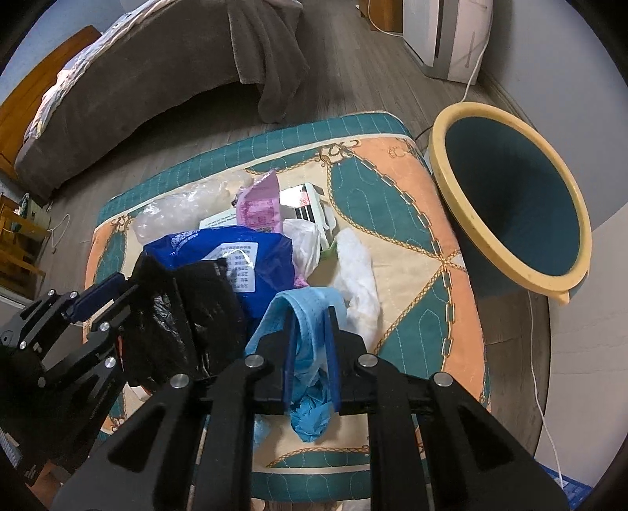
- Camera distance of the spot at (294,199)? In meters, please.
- Approx. 0.221 m
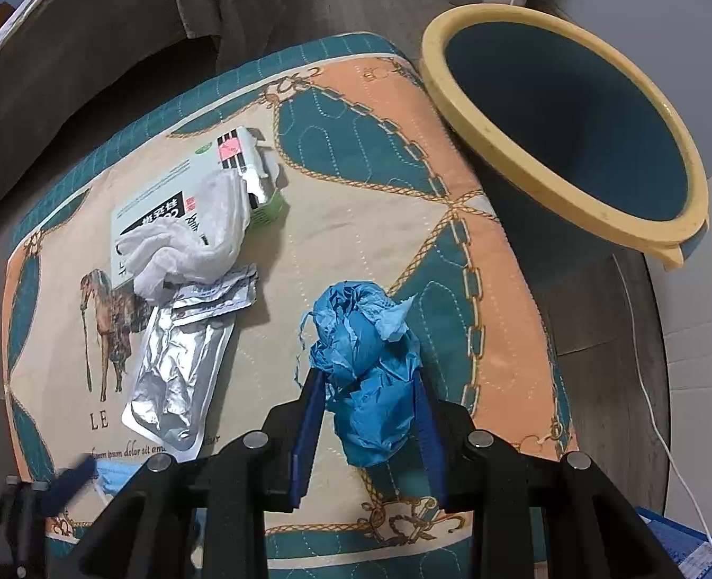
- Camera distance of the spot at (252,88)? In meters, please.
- Approx. 0.218 m
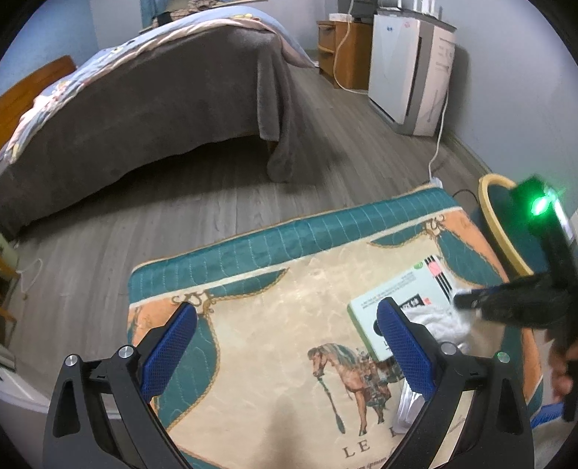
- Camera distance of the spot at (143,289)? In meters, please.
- Approx. 0.237 m
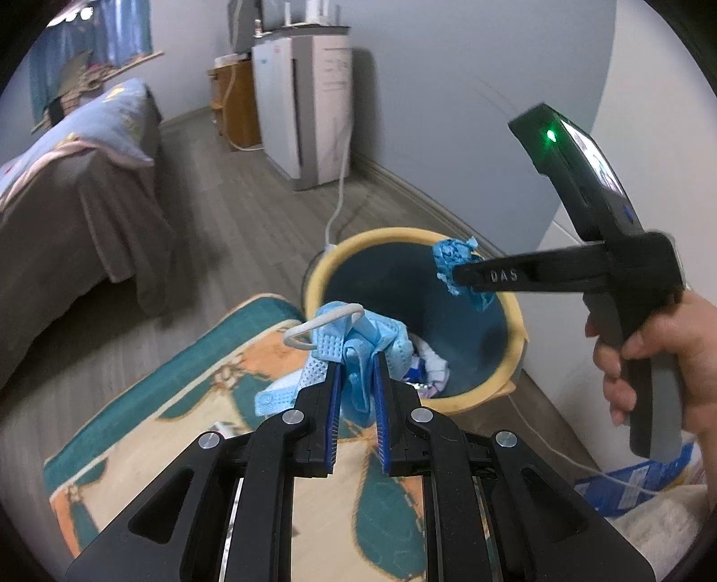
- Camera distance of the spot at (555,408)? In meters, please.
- Approx. 0.457 m
